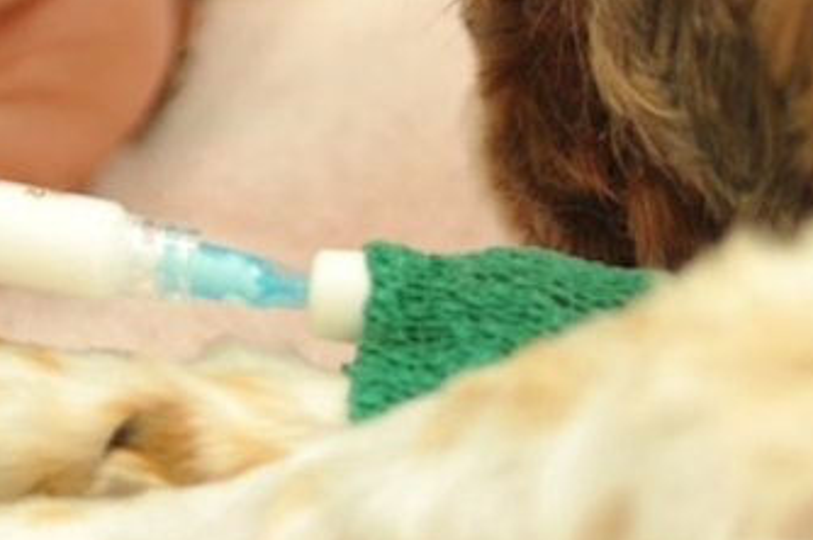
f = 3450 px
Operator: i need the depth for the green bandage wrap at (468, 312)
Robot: 343 mm.
